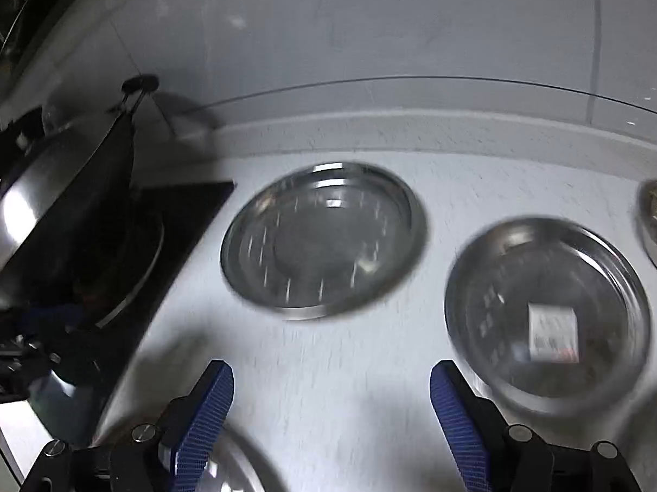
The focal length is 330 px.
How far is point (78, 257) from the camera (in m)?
0.281
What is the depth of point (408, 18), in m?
0.245
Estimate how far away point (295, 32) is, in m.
0.293
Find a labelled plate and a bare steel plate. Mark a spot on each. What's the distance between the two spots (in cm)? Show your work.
Labelled plate: pixel (548, 310), depth ≈ 20.6 cm
Bare steel plate: pixel (323, 240), depth ≈ 30.9 cm
Offset in the image plane ≈ 17.8 cm
Depth offset = 30.9 - 20.6 = 10.3 cm
Straight-line distance = √(offset in the image plane² + depth offset²) = √(17.8² + 10.3²) = 20.6 cm
